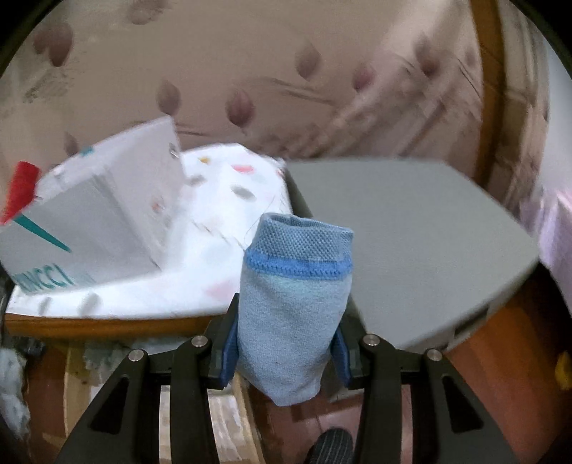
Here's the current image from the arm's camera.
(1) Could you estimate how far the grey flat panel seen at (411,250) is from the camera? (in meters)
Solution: 0.238
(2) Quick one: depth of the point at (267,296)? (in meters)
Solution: 0.078
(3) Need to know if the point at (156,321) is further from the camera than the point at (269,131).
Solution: no
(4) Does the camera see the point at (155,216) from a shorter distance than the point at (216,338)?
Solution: no
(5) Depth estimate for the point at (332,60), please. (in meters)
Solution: 0.335
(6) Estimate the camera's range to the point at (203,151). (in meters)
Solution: 0.418
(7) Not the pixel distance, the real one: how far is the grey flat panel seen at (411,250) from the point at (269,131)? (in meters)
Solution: 0.383
